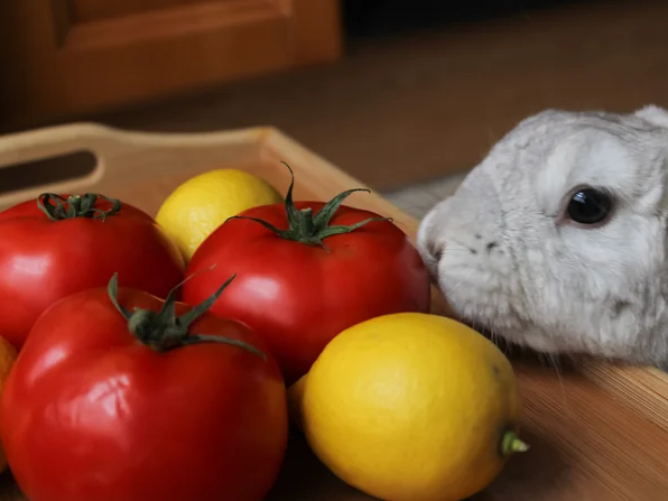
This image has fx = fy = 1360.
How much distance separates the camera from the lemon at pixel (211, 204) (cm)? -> The camera is 54.0 centimeters from the lemon at pixel (211, 204).
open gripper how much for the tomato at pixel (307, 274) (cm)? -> 8.2 centimeters wide.
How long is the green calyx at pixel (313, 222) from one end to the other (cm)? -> Looks like 5.7 centimeters.
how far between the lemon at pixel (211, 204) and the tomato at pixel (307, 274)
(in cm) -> Roughly 10.0 centimeters.
